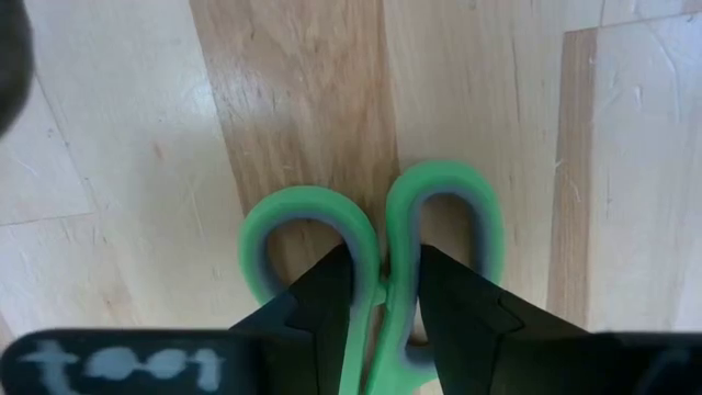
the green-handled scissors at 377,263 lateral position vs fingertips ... Left 0.4cm
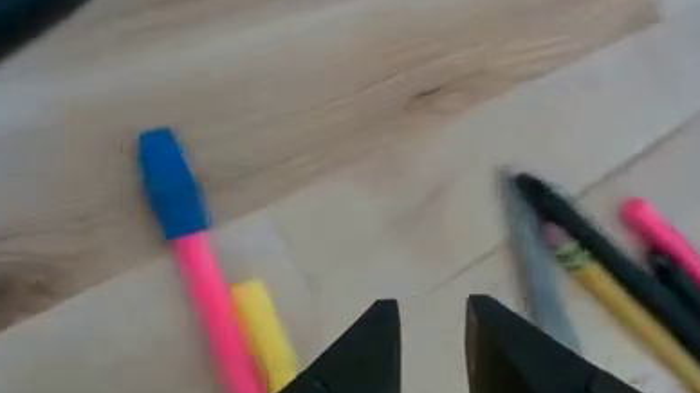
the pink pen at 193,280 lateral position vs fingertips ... Left 5.5cm
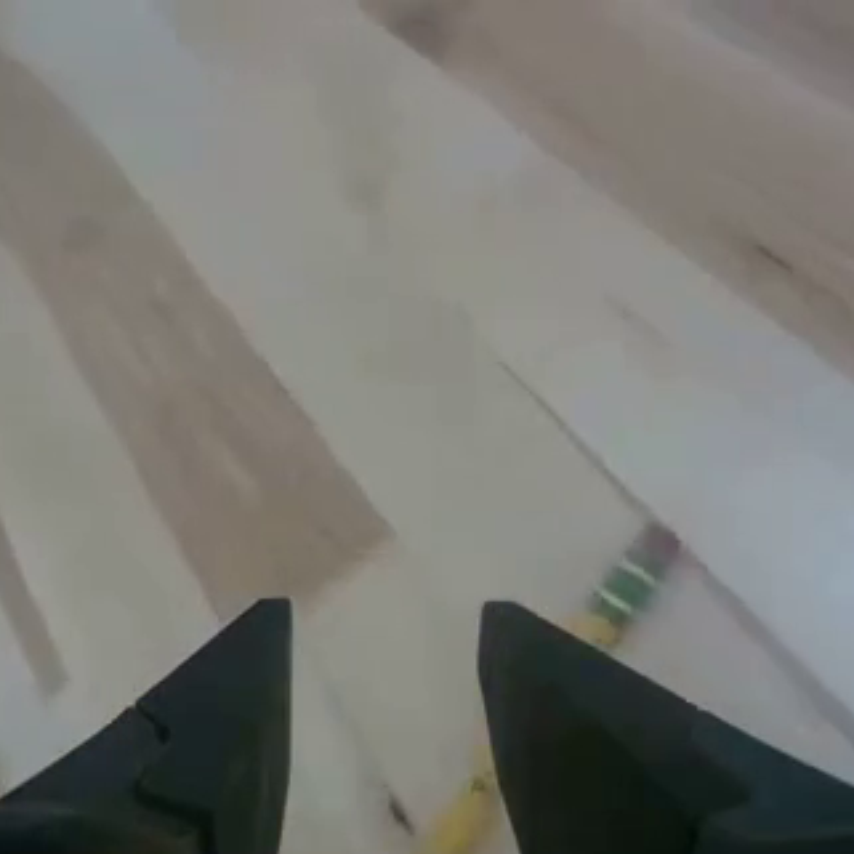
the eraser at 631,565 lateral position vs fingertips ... Right 5.3cm
